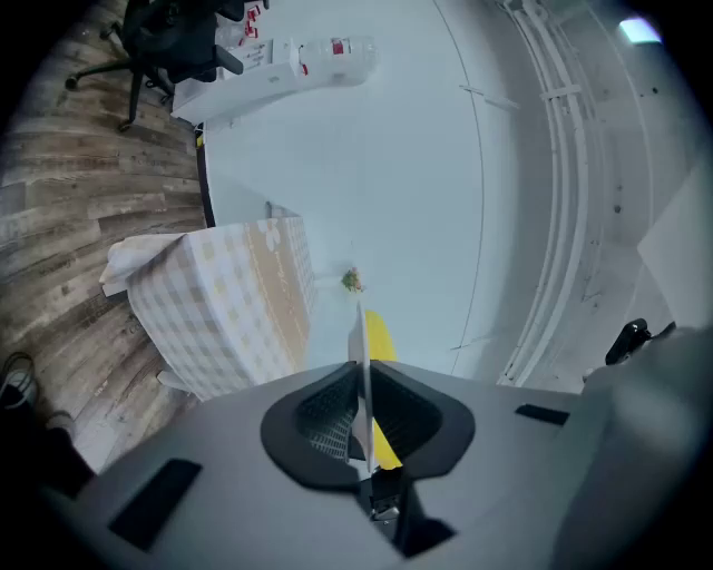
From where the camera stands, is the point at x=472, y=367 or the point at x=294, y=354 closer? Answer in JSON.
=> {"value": "point at x=294, y=354"}
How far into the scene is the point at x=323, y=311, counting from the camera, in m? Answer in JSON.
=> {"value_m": 1.32}
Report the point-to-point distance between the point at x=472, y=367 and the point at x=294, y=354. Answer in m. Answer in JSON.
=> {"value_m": 2.40}
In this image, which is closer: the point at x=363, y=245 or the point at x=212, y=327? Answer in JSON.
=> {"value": "point at x=212, y=327"}
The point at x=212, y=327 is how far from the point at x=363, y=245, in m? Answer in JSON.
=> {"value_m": 1.01}
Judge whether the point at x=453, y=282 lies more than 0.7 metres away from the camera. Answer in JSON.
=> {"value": true}
